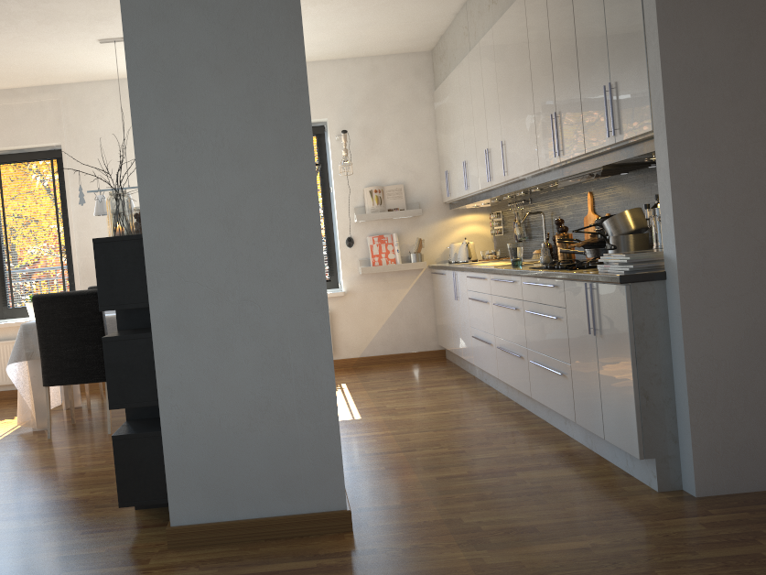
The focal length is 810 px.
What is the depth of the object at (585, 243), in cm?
439.8
